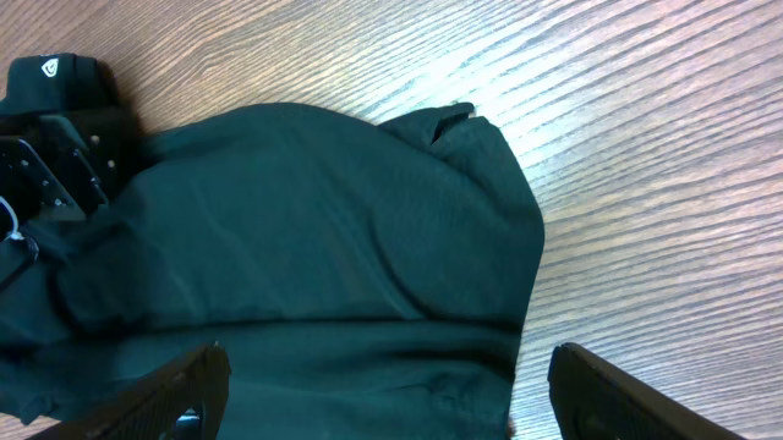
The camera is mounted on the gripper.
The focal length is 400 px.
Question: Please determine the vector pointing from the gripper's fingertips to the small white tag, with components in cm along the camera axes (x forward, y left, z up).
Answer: (23.3, 28.1, 16.1)

